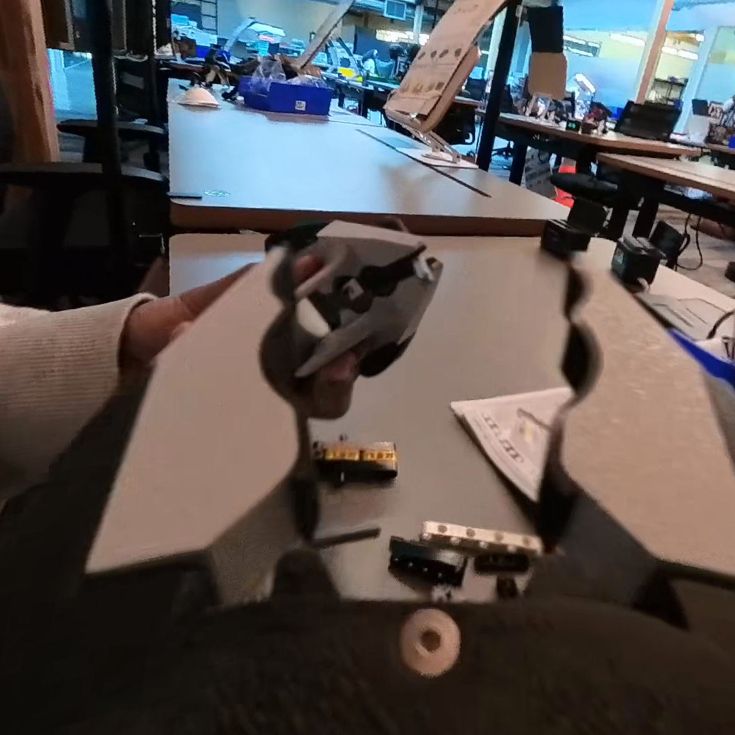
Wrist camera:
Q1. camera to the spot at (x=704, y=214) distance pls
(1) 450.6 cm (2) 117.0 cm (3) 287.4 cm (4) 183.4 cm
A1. 4

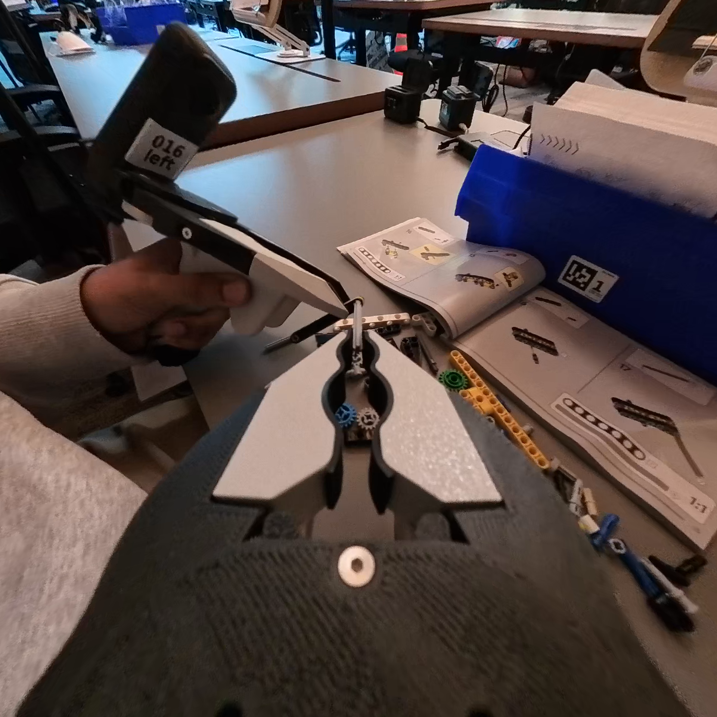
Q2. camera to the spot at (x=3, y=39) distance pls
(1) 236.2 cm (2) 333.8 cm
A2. 1

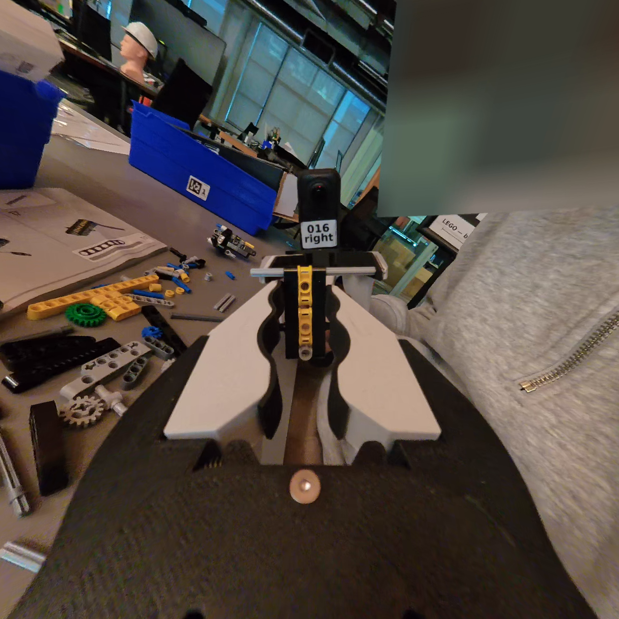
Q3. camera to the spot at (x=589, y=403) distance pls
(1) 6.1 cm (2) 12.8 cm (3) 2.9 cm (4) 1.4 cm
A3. 2

